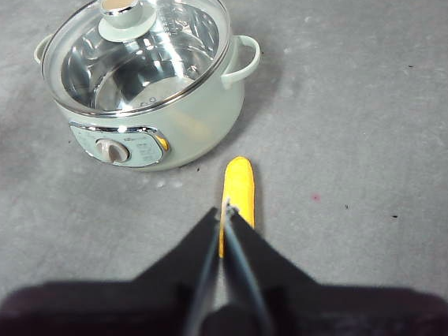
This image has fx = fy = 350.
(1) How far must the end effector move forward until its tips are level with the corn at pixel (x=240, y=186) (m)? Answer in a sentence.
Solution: Only counting the approach direction, the corn at pixel (x=240, y=186) is forward of the fingertip plane by 0.256m.
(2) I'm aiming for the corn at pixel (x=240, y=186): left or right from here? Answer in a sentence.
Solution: Relative to the end effector, the corn at pixel (x=240, y=186) falls on the right.
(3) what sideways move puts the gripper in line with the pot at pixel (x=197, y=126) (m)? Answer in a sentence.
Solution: The TCP must translate sideways to align with the pot at pixel (x=197, y=126), by 0.033m left.
